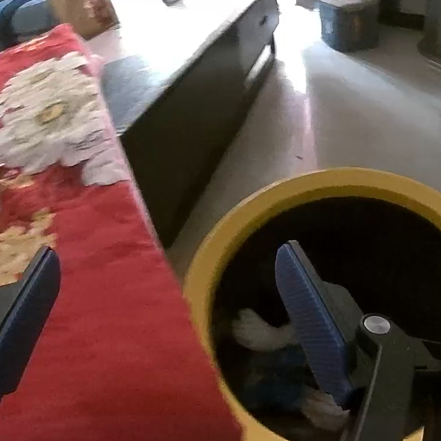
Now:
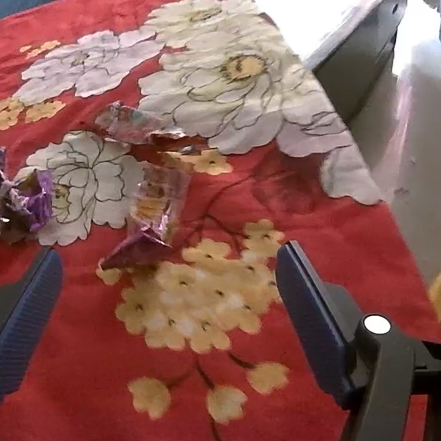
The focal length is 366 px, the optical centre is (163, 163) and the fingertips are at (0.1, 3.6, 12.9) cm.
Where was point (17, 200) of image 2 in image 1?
out of view
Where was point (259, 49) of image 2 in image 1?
[65, 96]
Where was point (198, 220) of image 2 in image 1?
[7, 216]
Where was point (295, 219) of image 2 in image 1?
[62, 204]
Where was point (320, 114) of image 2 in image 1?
[91, 134]
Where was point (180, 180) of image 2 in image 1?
[0, 195]
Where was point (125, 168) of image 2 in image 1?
out of view
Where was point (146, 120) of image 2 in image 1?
out of view
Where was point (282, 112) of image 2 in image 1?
[67, 138]
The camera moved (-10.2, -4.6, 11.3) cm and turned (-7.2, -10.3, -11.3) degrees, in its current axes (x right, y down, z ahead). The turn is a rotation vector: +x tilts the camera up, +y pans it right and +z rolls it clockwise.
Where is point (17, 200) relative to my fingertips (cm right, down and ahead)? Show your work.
Same point in image 1: out of view, so can't triangulate
Depth ≈ 22.1 cm
Right of the camera ≈ -9.4 cm
Down from the camera ≈ 2.4 cm
From the fingertips = (right, down, depth) - fingertips = (-9.4, 2.4, 22.1) - (0.1, 3.6, 12.9) = (-9.5, -1.2, 9.2) cm
Between the fingers? no
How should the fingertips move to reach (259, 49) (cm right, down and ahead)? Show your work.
Same point in image 1: (65, 96)
Lens distortion: too large to triangulate
Depth ≈ 30.4 cm
Right of the camera ≈ 8.5 cm
Down from the camera ≈ -10.1 cm
From the fingertips = (right, down, depth) - fingertips = (8.5, -10.1, 30.4) - (0.1, 3.6, 12.9) = (8.4, -13.7, 17.5) cm
Between the fingers? no
